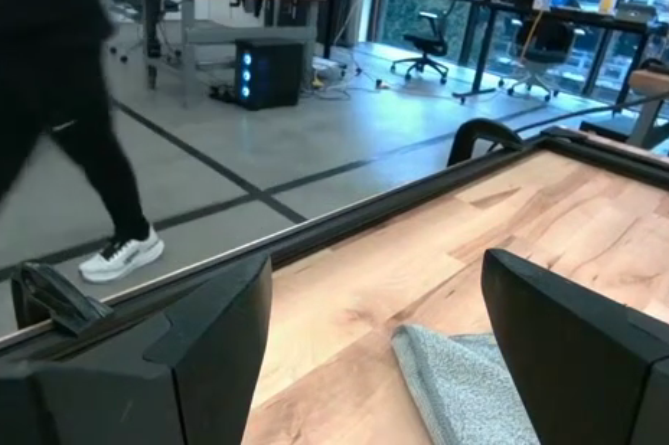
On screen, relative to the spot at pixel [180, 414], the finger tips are higher.
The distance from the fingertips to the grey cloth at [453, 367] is 0.20 m.
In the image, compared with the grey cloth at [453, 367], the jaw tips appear higher.
